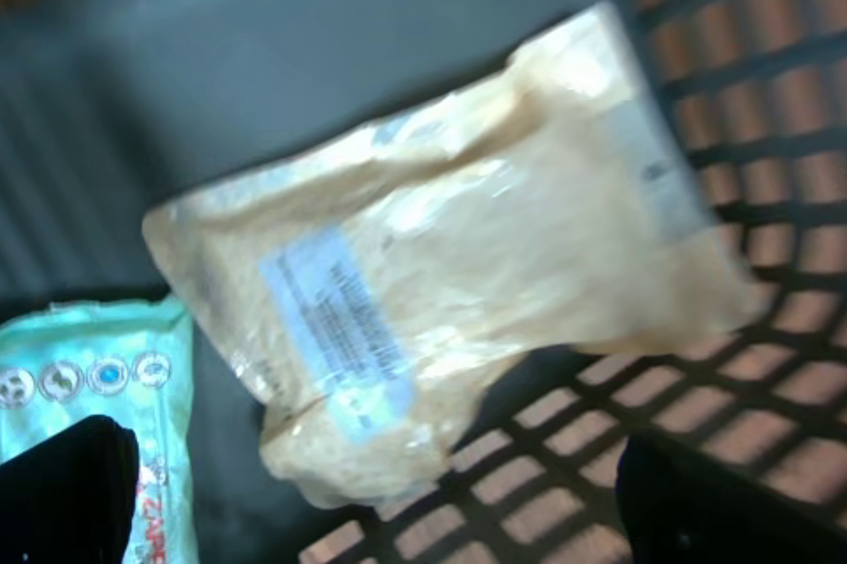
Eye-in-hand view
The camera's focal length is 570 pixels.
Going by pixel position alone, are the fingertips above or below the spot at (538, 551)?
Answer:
Above
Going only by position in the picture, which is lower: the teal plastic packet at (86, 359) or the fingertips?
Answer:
The fingertips
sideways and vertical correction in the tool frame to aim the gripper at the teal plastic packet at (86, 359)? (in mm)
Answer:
104 millimetres left and 55 millimetres down
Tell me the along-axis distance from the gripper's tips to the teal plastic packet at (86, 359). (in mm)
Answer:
~98 millimetres
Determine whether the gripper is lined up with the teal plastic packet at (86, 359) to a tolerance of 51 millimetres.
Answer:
No
